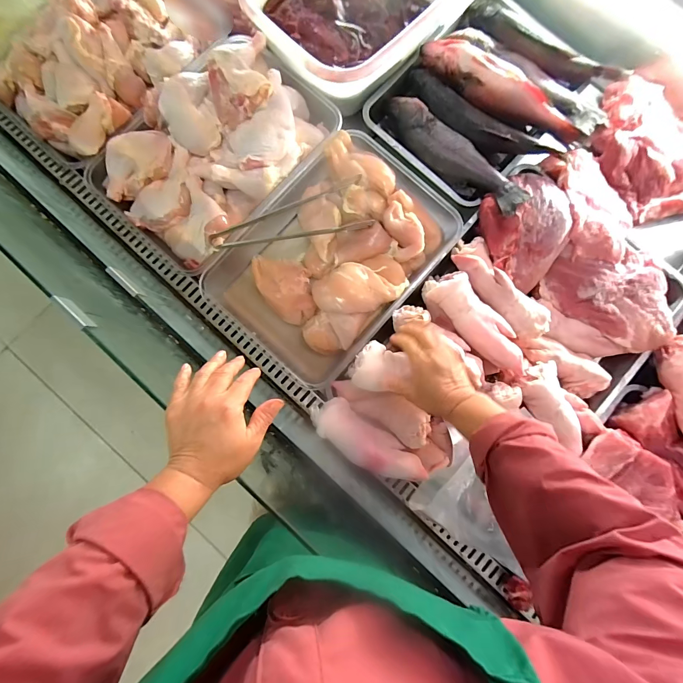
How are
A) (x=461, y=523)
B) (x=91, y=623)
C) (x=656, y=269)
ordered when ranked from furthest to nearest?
(x=656, y=269) > (x=461, y=523) > (x=91, y=623)

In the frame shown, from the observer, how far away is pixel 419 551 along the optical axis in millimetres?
413

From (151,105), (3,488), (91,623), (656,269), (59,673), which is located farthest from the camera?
(3,488)

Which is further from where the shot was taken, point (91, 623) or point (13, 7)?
point (13, 7)

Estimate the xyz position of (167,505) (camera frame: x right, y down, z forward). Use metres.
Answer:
(-0.148, 0.140, 0.282)

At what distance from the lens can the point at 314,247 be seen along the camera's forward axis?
624 millimetres

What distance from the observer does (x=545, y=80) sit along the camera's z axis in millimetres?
638

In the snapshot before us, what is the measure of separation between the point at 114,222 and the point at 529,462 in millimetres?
738

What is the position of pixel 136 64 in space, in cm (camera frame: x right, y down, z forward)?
(-39.1, -52.8, 62.9)

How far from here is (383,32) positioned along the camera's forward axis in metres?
0.634

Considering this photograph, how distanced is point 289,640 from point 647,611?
8.63 inches

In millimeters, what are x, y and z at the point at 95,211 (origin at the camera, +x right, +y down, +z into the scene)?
(-445, -236, 599)

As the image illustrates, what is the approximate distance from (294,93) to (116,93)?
334 mm

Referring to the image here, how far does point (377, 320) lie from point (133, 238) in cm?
46.8

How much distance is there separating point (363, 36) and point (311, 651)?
0.862m

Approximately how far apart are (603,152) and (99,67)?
0.954 m

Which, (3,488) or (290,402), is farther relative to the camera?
(3,488)

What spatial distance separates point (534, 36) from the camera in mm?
623

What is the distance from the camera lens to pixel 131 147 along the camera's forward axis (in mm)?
586

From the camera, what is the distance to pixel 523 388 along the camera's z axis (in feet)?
1.722

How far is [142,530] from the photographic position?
10.23 inches

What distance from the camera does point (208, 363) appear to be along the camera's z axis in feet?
1.254

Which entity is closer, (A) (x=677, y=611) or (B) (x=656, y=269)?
(A) (x=677, y=611)
